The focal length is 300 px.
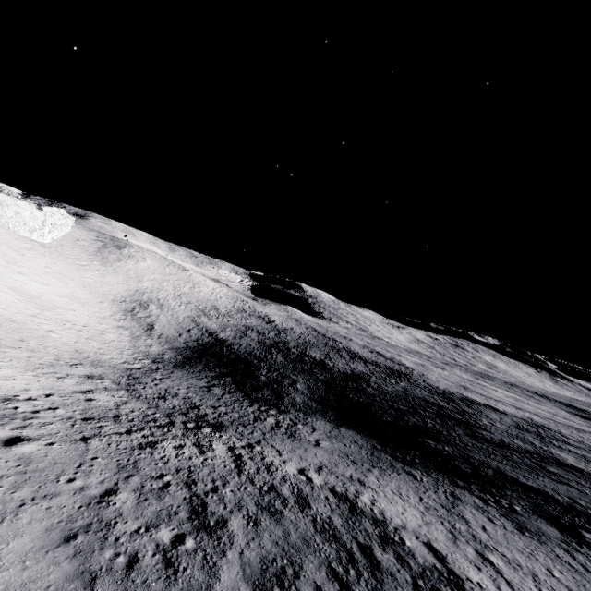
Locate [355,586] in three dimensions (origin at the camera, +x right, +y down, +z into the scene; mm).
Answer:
(2080, 10021, 10164)

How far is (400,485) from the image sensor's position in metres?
21.1

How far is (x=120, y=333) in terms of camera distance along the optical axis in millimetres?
52250

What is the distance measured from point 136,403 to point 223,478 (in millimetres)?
14177

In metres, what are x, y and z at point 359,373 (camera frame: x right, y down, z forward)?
(14.06, 17.10, 64.75)

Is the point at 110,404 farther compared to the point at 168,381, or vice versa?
the point at 168,381

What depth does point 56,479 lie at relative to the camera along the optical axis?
37.2ft

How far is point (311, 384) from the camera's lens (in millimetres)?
50750

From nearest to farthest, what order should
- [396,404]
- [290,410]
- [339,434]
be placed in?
[339,434]
[290,410]
[396,404]

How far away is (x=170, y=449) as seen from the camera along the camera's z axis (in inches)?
695

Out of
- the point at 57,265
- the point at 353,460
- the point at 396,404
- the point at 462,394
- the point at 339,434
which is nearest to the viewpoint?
the point at 353,460

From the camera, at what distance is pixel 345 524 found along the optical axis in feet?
46.5

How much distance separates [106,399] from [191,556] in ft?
61.8

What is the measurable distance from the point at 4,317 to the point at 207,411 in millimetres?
25819

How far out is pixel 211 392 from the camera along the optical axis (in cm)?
3725

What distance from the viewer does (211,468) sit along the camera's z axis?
54.3ft

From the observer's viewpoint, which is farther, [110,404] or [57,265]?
[57,265]

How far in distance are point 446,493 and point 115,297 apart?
67769mm

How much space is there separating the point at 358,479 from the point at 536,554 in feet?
31.7

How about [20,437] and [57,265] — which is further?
[57,265]

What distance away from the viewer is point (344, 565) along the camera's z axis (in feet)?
36.5

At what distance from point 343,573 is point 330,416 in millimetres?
27879

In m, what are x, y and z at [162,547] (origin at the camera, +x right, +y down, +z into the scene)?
(-4.31, 8.12, 9.54)
